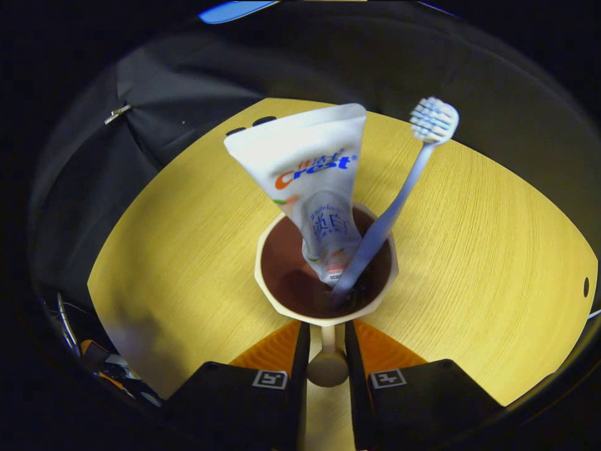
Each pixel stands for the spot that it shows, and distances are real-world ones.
Distance, the spot at pixel 155,269 to the spot at pixel 476,240? No need to be exact. Reply in plain English. -> I'd say 18 inches.
What's the depth to the spot at pixel 247,175? No need to be exact. Reply in plain English. -> Roughly 12 inches from the viewpoint.
At what distance from the camera does the spot at pixel 462,267 appear? No need to be exact. Reply in plain English. -> Its depth is about 7 inches.
